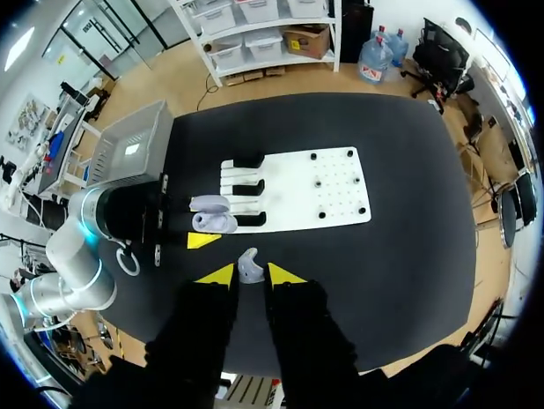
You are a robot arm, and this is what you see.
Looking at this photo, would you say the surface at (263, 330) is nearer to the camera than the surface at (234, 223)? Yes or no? No.
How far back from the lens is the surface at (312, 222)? ~33.7 centimetres.
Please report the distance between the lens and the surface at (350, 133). ~37.6 centimetres.
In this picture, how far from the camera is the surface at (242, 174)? ~38.0 centimetres.
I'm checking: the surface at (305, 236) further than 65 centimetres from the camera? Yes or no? No.
